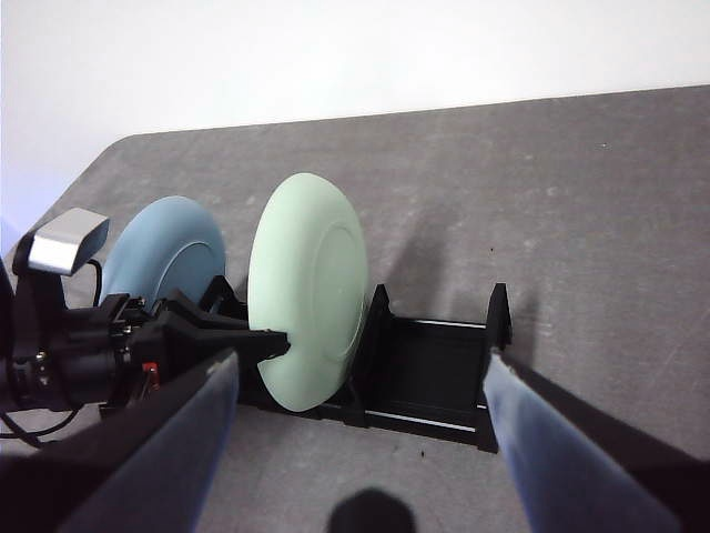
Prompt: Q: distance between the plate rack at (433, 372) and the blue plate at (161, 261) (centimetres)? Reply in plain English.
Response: The straight-line distance between the plate rack at (433, 372) and the blue plate at (161, 261) is 26.8 centimetres.

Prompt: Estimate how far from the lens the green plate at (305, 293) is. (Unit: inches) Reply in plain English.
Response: Seen from the camera, the green plate at (305, 293) lies at a depth of 13.8 inches.

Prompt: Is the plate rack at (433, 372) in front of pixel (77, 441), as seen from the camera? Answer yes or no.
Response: No.

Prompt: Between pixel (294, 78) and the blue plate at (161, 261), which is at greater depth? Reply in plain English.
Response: As for pixel (294, 78) and the blue plate at (161, 261), the farther away is pixel (294, 78).

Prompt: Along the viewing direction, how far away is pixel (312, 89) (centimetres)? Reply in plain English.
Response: From the lens, pixel (312, 89) is about 82.6 centimetres away.

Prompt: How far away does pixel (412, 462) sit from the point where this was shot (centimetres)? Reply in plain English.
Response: In camera coordinates, pixel (412, 462) has a depth of 43.3 centimetres.

